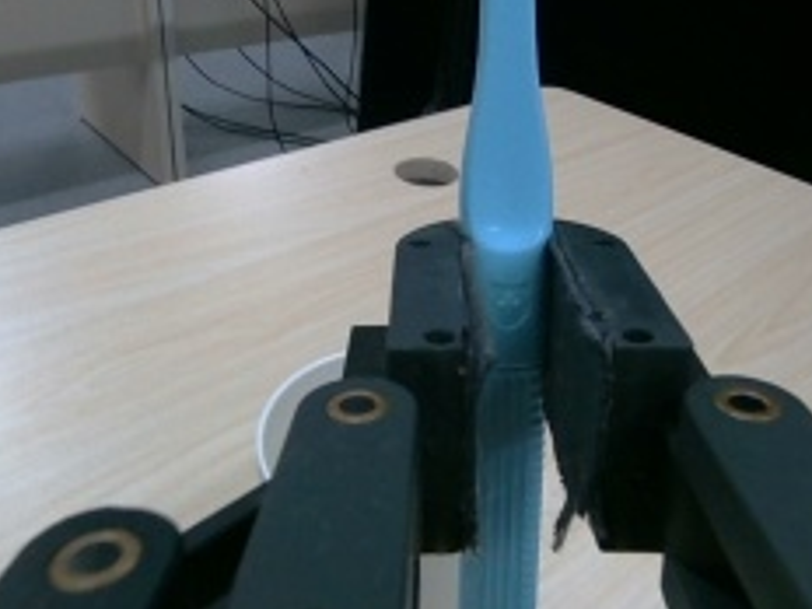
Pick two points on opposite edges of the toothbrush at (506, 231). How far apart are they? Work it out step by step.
Real span ≈ 1.1 cm
Edge pixels: (463, 231), (551, 231)
Span in the image = 551 − 463 = 88 px
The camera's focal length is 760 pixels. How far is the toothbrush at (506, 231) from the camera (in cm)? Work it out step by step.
Depth = focal length × real span / span in the image = 760 × 1.1 / 88 = 9.5 cm
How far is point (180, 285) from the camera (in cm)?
41.8
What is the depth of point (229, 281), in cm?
42.7
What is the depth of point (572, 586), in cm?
28.0
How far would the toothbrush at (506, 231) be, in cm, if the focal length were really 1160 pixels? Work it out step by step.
Depth = focal length × real span / span in the image = 1160 × 1.1 / 88 = 14.5 cm
